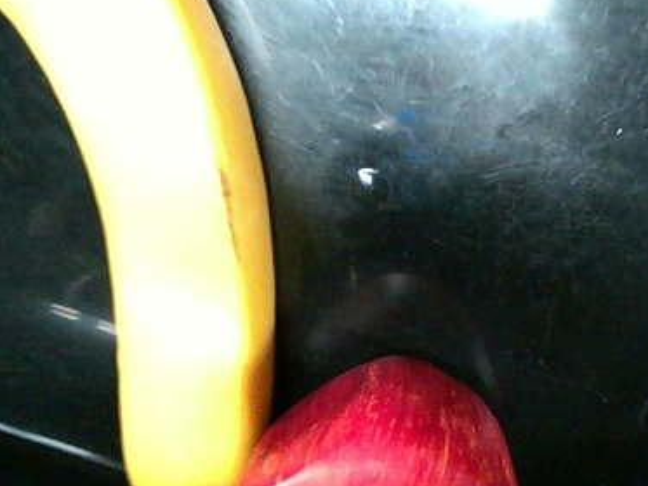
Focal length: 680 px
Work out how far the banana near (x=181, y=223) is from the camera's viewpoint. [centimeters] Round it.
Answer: approx. 15 cm
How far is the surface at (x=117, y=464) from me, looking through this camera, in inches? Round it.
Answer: approx. 8 in
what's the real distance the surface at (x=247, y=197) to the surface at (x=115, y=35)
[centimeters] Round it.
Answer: approx. 4 cm
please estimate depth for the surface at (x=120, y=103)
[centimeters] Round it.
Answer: approx. 15 cm
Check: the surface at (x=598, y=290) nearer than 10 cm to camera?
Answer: no
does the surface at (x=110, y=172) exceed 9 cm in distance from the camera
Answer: yes
